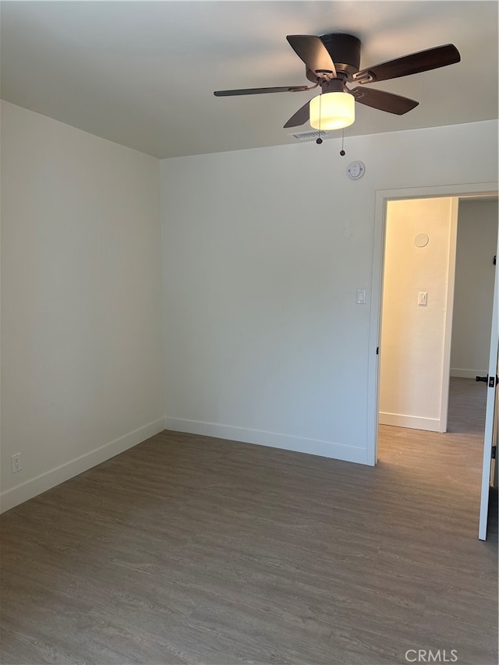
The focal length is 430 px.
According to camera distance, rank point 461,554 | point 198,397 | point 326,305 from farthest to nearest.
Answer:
point 198,397, point 326,305, point 461,554

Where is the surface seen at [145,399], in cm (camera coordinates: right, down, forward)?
(-99, 63, 409)

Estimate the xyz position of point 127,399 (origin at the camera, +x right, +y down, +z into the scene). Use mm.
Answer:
(-1088, 598, 3846)

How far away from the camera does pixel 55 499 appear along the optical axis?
117 inches

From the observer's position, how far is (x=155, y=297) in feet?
13.6

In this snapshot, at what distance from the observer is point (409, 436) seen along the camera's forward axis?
416cm

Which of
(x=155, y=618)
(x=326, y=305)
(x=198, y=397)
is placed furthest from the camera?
(x=198, y=397)

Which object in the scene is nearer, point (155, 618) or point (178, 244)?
point (155, 618)

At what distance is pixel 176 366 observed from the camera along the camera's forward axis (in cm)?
426

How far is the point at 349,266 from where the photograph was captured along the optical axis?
3443 mm

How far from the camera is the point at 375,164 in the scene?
3281mm

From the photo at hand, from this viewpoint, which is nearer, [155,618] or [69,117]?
[155,618]

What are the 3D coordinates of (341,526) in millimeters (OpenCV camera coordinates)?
(563, 1193, 2652)

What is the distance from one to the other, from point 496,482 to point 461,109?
243 centimetres

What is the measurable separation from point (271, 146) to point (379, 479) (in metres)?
2.79

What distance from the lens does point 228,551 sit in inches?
94.9

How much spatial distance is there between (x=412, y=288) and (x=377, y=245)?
3.80ft

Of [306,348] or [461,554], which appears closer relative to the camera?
[461,554]

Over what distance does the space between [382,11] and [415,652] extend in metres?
2.59

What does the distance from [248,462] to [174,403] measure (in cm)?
112

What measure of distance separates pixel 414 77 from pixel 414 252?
218 cm

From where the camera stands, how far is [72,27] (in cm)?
183

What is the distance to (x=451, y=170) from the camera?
121 inches
